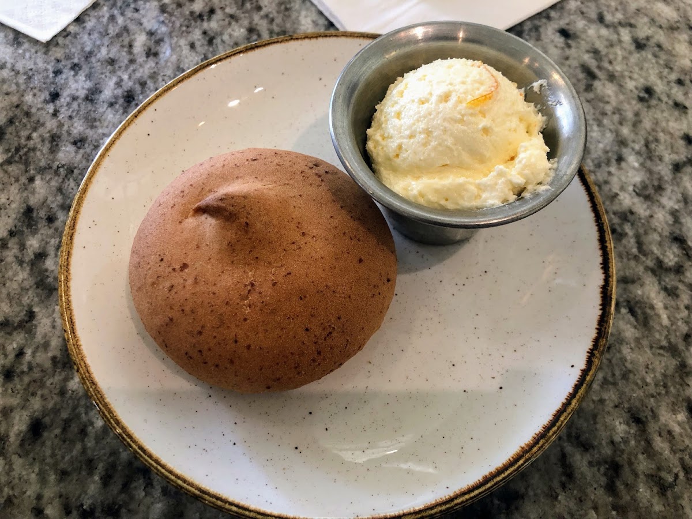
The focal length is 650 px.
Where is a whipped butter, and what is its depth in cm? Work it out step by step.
Pixel: (457, 138)
Edges: (373, 121), (546, 154)
Size in pixels = sqrt((546 - 373)^2 + (154 - 121)^2) = 176 px
Real size ≈ 5.3 cm
Distance = focal length * real size / size in pixels = 650 * 5.3 / 176 = 19.6 cm
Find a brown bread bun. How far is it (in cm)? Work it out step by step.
Pixel: (262, 269)
Edges: (129, 281), (395, 259)
Size in pixels = sqrt((395 - 129)^2 + (281 - 259)^2) = 267 px
Real size ≈ 7.7 cm
Distance = focal length * real size / size in pixels = 650 * 7.7 / 267 = 18.7 cm
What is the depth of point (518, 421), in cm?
19.9
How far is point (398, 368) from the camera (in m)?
0.21
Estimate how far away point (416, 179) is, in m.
0.20
